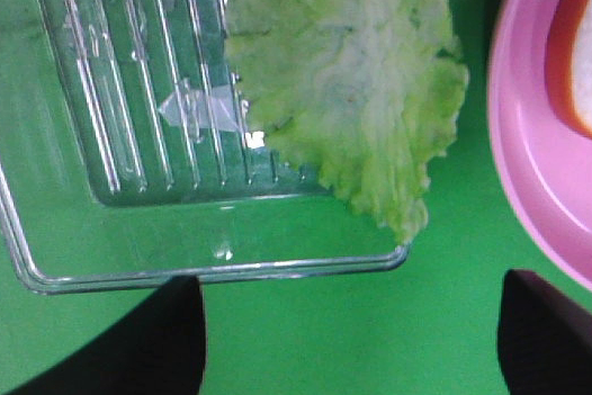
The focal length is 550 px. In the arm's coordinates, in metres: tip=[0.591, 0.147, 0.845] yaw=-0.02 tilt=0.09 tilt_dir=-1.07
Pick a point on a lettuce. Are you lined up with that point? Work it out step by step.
Lettuce: at (343, 51)
Where the gripper would land: (334, 139)
Error right in the picture ≈ 0.002 m
Error up in the picture ≈ 0.034 m
Picture right, in the arm's axes = (cos(yaw), sin(yaw)) = (cos(-0.02), sin(-0.02)) = (1.000, -0.020)
Picture up, in the arm's axes = (-sin(yaw), cos(yaw)) = (0.020, 1.000)
Move = error right × picture right + error up × picture up = 0.002 × (1.000, -0.020) + 0.034 × (0.020, 1.000) = (0.003, 0.034) m
Target = tip + move = (0.591, 0.147) + (0.003, 0.034) = (0.594, 0.181) m
Length of the move = √(0.003² + 0.034²) = 0.034 m
Lined up (within 0.02 m)? 0.034 ≥ 0.02, so no
